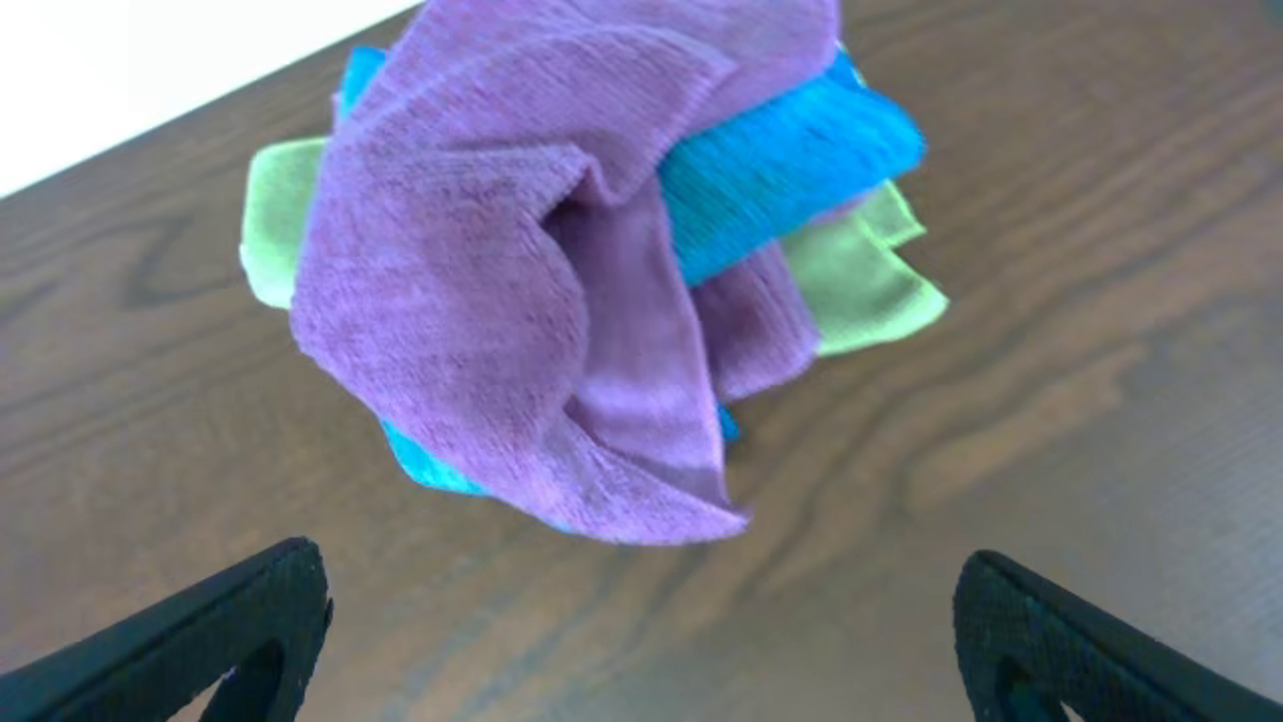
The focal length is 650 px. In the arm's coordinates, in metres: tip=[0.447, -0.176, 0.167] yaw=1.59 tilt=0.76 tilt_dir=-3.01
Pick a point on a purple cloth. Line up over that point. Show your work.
Purple cloth: at (492, 311)
Going straight down, the gripper lands at: (682, 583)
Error right in the picture ~ -0.049 m
Error up in the picture ~ 0.075 m
Picture right, in the arm's axes = (cos(yaw), sin(yaw)) = (cos(1.59), sin(1.59)) = (-0.019, 1.000)
Picture up, in the arm's axes = (-sin(yaw), cos(yaw)) = (-1.000, -0.019)
Move = error right * picture right + error up * picture up = -0.049 * (-0.019, 1.000) + 0.075 * (-1.000, -0.019) = (-0.074, -0.050) m
New position = tip + move = (0.447, -0.176) + (-0.074, -0.050) = (0.373, -0.226) m
Length of the move = sqrt((-0.074)**2 + (-0.050)**2) = 0.089 m
Lined up to begin with (within 0.02 m)? 0.089 >= 0.02, so no
